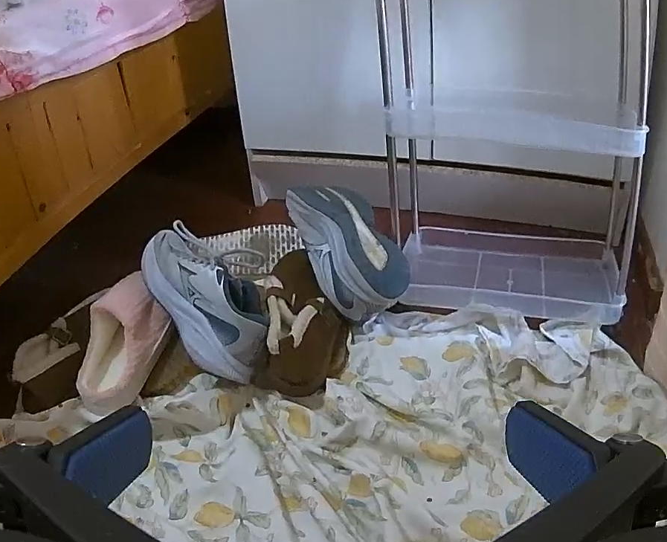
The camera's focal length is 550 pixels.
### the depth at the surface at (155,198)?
~1167mm

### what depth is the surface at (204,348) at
~637mm

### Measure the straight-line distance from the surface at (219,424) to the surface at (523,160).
~634mm

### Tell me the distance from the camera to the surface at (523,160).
~879mm

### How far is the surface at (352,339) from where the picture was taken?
~748mm

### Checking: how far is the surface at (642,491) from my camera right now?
~71mm

